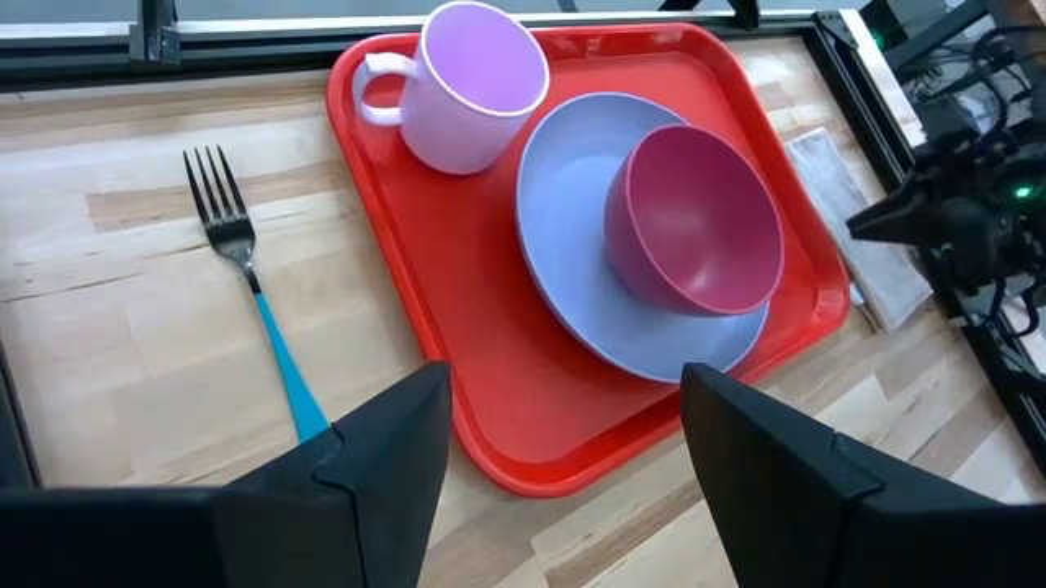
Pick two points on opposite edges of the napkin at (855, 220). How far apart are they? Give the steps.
Real size ≈ 23.8 cm
Edges: (807, 133), (908, 314)
Size in the image = sqrt((908 - 807)^2 + (314 - 133)^2) = 207 px
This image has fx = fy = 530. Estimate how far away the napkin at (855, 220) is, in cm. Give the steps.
Distance = focal length * real size / size in the image = 530 * 23.8 / 207 = 60.9 cm
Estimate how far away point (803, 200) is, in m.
0.55
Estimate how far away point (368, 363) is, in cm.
34.1
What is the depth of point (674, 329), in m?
0.44
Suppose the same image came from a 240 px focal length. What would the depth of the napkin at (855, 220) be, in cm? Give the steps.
Distance = focal length * real size / size in the image = 240 * 23.8 / 207 = 27.6 cm
